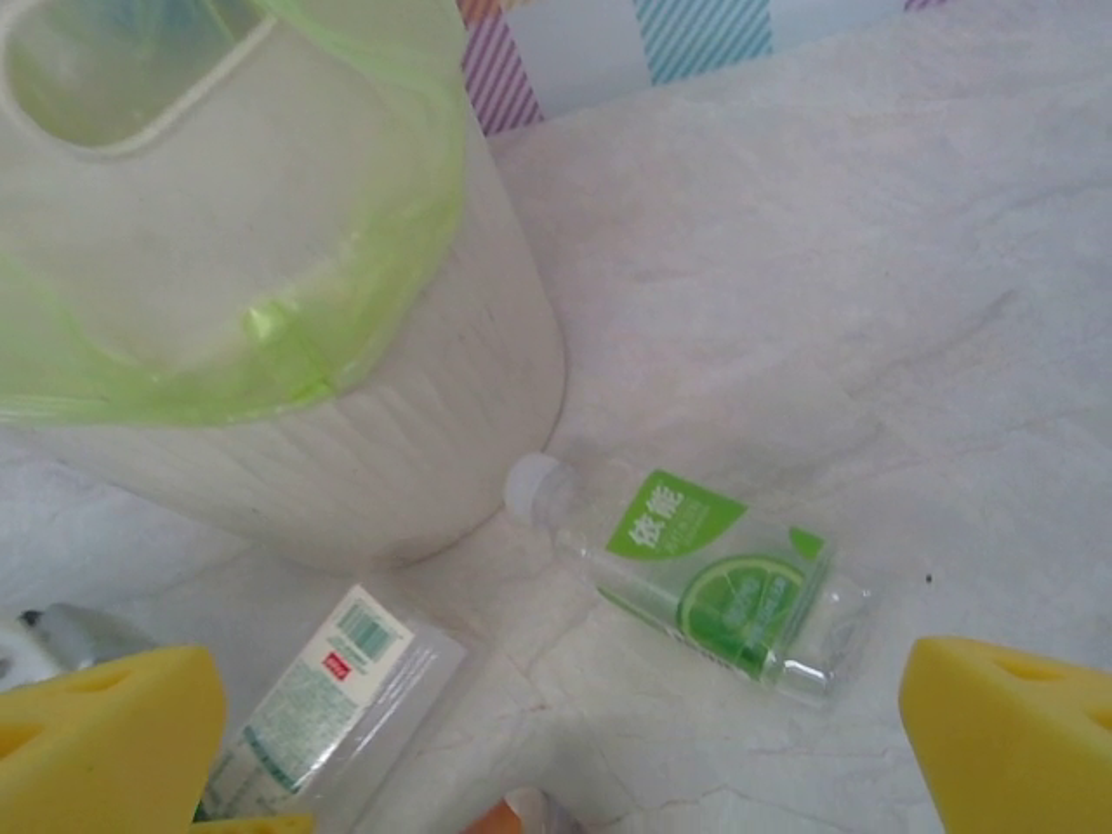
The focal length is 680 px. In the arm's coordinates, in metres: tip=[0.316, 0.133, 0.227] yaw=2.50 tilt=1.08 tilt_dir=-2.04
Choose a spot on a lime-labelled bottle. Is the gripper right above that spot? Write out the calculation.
Lime-labelled bottle: pixel (739, 586)
Spot straight below the gripper: (729, 805)
Offset right in the picture: about 0.019 m
Offset up in the picture: about 0.064 m
Picture right, in the arm's axes = (cos(yaw), sin(yaw)) = (cos(2.50), sin(2.50)) = (-0.801, 0.598)
Picture up, in the arm's axes = (-sin(yaw), cos(yaw)) = (-0.598, -0.801)
Move = offset right * picture right + offset up * picture up = 0.019 * (-0.801, 0.598) + 0.064 * (-0.598, -0.801) = (-0.053, -0.040) m
Target = tip + move = (0.316, 0.133) + (-0.053, -0.040) = (0.263, 0.093) m
Length of the move = sqrt((-0.053)^2 + (-0.040)^2) = 0.066 m
Lined up (within 0.02 m)? 0.066 >= 0.02, so no
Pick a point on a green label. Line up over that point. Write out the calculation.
Green label: pixel (673, 516)
Spot straight below the gripper: (729, 805)
Offset right in the picture: about -0.002 m
Offset up in the picture: about 0.095 m
Picture right, in the arm's axes = (cos(yaw), sin(yaw)) = (cos(2.50), sin(2.50)) = (-0.801, 0.598)
Picture up, in the arm's axes = (-sin(yaw), cos(yaw)) = (-0.598, -0.801)
Move = offset right * picture right + offset up * picture up = -0.002 * (-0.801, 0.598) + 0.095 * (-0.598, -0.801) = (-0.055, -0.077) m
Target = tip + move = (0.316, 0.133) + (-0.055, -0.077) = (0.261, 0.056) m
Length of the move = sqrt((-0.055)^2 + (-0.077)^2) = 0.095 m
Lined up already (within 0.02 m)? 0.095 >= 0.02, so no
